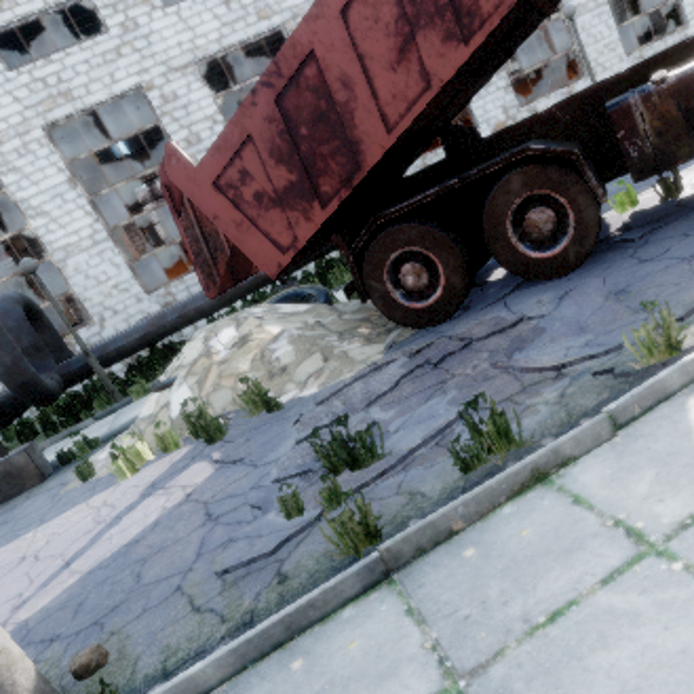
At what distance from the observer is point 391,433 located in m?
5.49

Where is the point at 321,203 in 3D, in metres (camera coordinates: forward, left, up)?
(7.80, 0.22, 1.58)

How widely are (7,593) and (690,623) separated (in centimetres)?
638

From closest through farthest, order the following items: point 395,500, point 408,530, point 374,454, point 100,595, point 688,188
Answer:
point 408,530 < point 395,500 < point 374,454 < point 100,595 < point 688,188

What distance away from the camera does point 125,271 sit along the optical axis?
68.7 feet

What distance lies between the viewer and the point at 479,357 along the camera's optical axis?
20.5ft

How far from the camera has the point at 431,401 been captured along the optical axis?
5767 mm

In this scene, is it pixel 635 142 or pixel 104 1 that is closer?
pixel 635 142

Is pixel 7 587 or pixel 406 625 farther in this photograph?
pixel 7 587

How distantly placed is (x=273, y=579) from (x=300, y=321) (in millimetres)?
5862

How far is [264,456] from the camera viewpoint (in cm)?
668

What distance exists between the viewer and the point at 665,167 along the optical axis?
6323mm

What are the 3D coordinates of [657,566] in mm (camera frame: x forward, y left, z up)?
(2566, -1275, -901)

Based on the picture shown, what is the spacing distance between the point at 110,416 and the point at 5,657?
11.2m

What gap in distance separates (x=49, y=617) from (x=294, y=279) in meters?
14.2

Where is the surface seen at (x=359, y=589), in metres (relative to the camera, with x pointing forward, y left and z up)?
(3.51, -0.08, -1.29)

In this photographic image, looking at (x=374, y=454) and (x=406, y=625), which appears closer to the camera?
(x=406, y=625)

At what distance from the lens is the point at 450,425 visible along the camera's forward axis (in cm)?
495

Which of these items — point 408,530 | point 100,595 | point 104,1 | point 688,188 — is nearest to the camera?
point 408,530

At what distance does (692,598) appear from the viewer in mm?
2319

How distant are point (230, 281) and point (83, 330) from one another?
13.1 meters

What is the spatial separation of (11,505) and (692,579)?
1053 cm

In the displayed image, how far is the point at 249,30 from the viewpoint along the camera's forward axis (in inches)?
822
